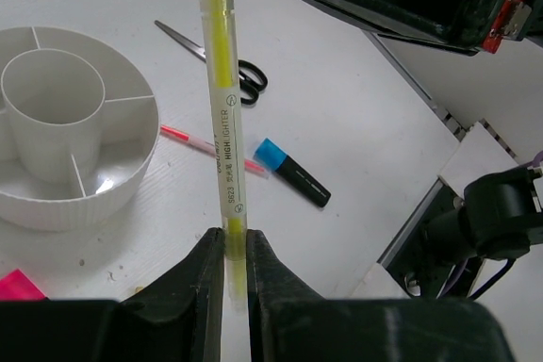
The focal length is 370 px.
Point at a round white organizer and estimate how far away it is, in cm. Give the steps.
Position in the image: (53, 114)
Edge pixels: (53, 28), (53, 230)
Apparent span = 230 − 28 = 202 px
True span ≈ 15.5 cm
Depth = focal length × true span ÷ apparent span = 370 × 15.5 ÷ 202 = 28.4 cm
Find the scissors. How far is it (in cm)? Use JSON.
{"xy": [252, 86], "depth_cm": 46.0}
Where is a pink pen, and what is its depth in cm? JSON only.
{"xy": [172, 133], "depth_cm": 39.7}
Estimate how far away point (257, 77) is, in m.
0.481
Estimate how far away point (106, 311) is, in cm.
3.5
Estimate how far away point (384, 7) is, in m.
0.108
